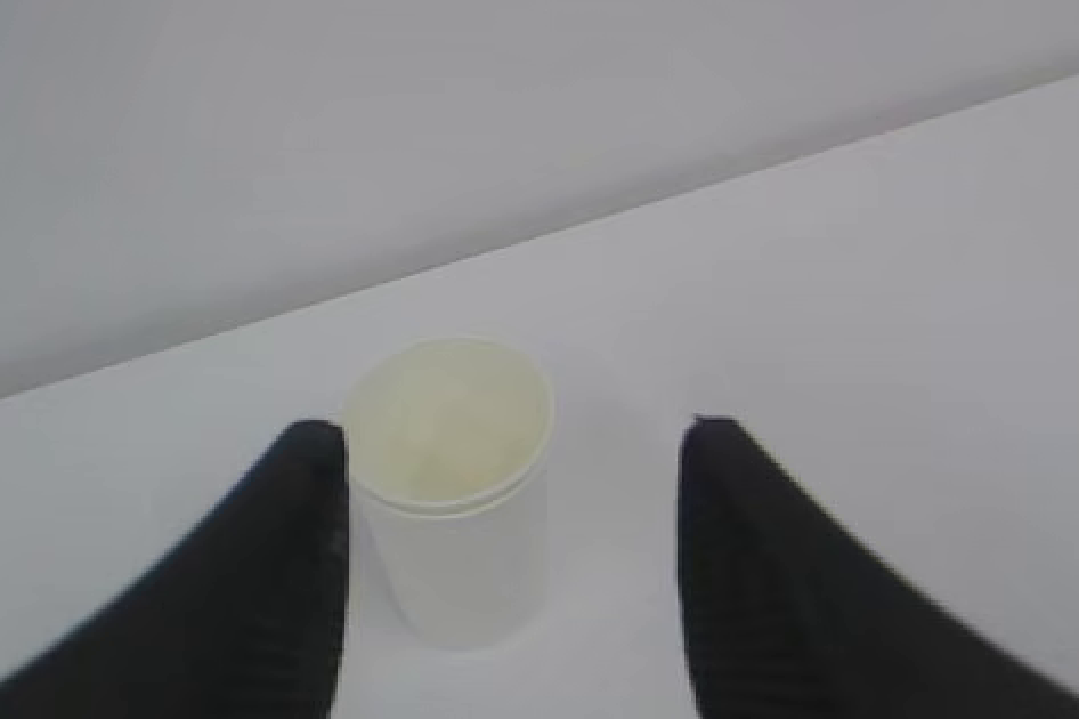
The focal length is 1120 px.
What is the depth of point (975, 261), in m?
0.519
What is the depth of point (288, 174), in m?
0.514
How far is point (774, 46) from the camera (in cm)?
57.0
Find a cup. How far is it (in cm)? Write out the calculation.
Pixel: (450, 421)
Edge pixels: (448, 338), (448, 647)
Size in pixels = 647 - 338 = 309 px
Physical size ~ 10.2 cm
Depth = focal length * physical size / size in pixels = 1120 * 10.2 / 309 = 37.0 cm
